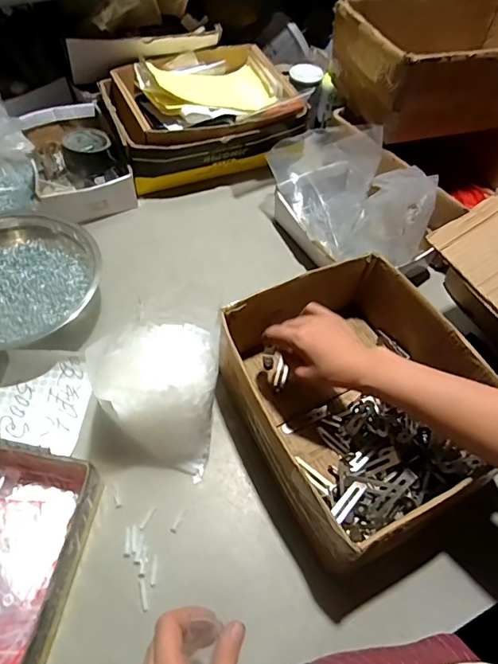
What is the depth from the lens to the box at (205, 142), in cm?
91.1
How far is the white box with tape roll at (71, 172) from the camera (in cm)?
86.1
